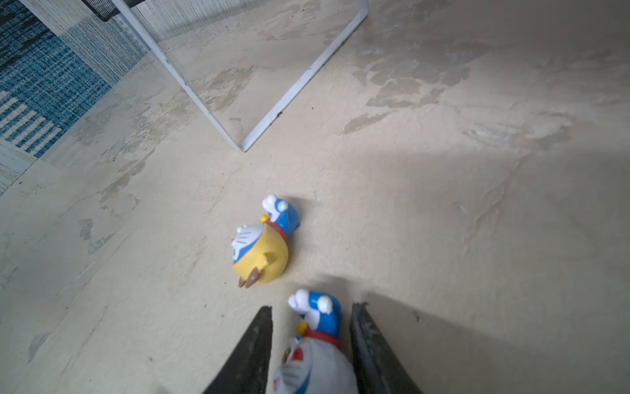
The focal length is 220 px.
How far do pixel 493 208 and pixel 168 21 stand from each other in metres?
0.737

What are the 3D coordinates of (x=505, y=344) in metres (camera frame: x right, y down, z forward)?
(0.069, 0.050, 0.082)

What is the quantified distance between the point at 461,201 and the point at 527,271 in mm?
35

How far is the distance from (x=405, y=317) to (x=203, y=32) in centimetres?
56.8

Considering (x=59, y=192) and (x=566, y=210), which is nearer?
(x=566, y=210)

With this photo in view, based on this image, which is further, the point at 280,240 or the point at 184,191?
the point at 184,191

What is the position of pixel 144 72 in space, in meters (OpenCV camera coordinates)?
(-0.344, -0.234, 0.439)

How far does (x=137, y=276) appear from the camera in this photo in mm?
159

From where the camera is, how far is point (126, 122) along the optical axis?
1.077ft

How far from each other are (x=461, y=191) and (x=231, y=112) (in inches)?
8.63

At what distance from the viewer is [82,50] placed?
0.477m

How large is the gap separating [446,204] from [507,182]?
0.029 m

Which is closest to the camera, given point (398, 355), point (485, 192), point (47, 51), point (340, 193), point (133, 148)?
point (398, 355)

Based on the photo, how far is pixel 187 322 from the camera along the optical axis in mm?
128

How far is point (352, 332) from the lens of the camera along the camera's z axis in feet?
0.303

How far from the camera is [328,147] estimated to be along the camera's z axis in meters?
0.160

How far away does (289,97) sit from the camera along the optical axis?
20.8 cm

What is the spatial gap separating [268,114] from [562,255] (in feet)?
0.669

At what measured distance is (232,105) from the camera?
0.242 metres

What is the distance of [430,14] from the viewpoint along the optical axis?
0.667 ft

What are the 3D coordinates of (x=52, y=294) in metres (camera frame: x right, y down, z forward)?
(-0.218, 0.076, 0.181)

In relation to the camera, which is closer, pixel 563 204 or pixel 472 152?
pixel 563 204

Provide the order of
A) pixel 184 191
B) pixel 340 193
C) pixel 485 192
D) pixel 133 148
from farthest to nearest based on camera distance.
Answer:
1. pixel 133 148
2. pixel 184 191
3. pixel 340 193
4. pixel 485 192
